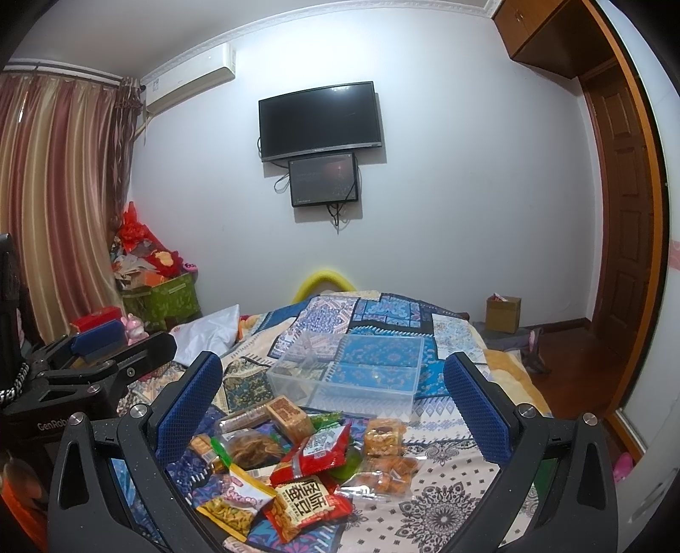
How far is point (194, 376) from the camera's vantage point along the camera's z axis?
0.088m

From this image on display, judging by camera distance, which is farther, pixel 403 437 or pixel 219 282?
pixel 219 282

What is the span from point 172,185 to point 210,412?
185.0 centimetres

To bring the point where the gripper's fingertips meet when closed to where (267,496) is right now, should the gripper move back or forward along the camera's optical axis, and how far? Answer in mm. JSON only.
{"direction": "forward", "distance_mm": 81}

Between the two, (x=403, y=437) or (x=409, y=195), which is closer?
(x=403, y=437)

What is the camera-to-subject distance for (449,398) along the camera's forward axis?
0.383 metres

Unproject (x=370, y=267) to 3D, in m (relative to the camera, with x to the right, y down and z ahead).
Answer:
(0.229, -0.090, 1.571)

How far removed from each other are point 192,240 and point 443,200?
5.628ft

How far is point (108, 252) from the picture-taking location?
136.1cm

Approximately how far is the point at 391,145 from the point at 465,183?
48.8 centimetres

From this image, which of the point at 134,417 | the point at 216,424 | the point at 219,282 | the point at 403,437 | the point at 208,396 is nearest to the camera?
the point at 134,417

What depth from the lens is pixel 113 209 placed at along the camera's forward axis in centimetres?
145.9

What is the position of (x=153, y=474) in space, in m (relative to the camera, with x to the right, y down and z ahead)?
(-0.044, 0.047, 0.040)

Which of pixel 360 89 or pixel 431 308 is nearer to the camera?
pixel 431 308

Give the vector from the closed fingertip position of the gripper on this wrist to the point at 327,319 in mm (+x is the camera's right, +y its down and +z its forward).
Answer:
(-16, 67, 606)

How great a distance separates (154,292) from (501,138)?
7.736 feet

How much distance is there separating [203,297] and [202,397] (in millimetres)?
1971

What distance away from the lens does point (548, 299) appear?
55.51 inches

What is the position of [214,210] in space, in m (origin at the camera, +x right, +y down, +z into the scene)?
(-0.806, -0.494, 1.635)

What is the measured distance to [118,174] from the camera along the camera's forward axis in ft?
4.682

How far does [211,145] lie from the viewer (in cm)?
152.3

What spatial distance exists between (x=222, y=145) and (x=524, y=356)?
227.7cm

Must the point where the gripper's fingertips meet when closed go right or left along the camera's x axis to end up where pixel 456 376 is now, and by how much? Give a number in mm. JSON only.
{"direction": "right", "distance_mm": 50}

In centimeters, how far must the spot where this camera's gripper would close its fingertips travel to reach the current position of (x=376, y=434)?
23.2

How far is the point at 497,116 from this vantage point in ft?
3.842

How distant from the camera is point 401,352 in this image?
533 mm

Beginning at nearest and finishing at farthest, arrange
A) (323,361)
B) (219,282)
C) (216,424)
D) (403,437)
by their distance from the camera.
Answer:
(403,437)
(216,424)
(323,361)
(219,282)
